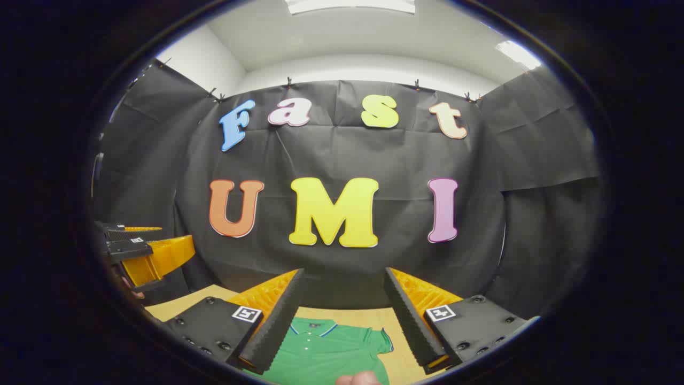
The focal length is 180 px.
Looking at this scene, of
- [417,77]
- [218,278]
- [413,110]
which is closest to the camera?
[218,278]

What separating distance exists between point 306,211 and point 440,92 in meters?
1.177

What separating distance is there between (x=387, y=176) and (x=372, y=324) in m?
0.694

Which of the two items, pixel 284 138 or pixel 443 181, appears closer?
pixel 443 181

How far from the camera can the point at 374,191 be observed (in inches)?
26.64

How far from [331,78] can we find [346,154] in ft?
2.264

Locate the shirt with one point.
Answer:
(326, 351)

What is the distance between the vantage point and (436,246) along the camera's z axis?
61.6 centimetres

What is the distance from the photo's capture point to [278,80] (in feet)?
2.851

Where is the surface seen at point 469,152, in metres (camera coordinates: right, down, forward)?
(0.659, -0.269, 0.675)

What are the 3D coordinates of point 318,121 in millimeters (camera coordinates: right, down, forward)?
(-120, -427, 754)

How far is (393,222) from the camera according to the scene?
64.6 centimetres

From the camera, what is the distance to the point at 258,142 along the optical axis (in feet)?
2.376

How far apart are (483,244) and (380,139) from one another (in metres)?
0.780

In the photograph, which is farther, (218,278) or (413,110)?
(413,110)

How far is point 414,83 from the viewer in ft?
2.741

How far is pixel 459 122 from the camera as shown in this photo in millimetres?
721

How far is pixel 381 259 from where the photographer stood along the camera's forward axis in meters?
0.620
